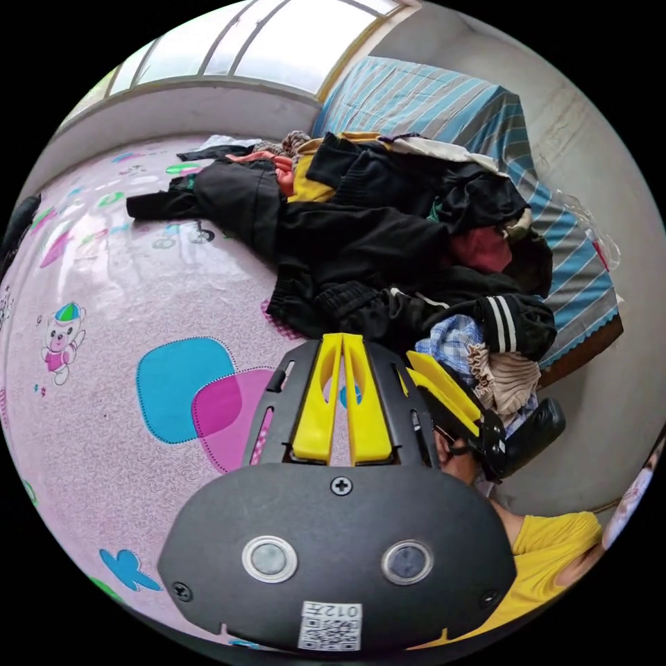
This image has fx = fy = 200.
Identify the one closer to the camera: point x=281, y=502 or point x=179, y=216.
Point x=281, y=502
What margin of depth does point x=335, y=213 have over point x=230, y=390?
About 14.4 centimeters
At what distance from the camera does point x=476, y=333 appear?
About 30.0 centimeters
Estimate how far from the lens point x=225, y=241 is.
About 36.7 centimeters
what is distance of point x=442, y=266 to the camera
About 38.6 centimeters
dist point x=179, y=216 to point x=476, y=333?
About 71.1 centimeters
